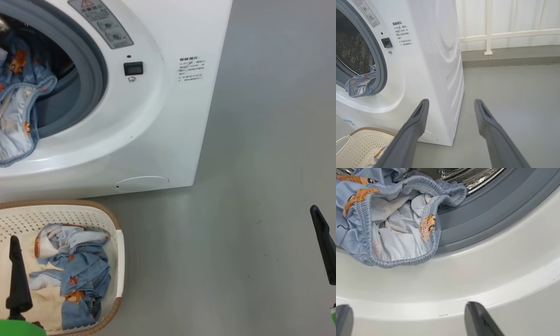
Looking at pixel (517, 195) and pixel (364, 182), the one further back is pixel (364, 182).
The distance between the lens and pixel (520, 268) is 12.5 inches.
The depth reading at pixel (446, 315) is 13.2 inches.
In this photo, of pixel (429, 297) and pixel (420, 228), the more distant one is pixel (429, 297).
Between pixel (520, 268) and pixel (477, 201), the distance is 3.4 inches.
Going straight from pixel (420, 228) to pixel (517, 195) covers 3.7 inches.
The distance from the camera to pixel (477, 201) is 12.1 inches.
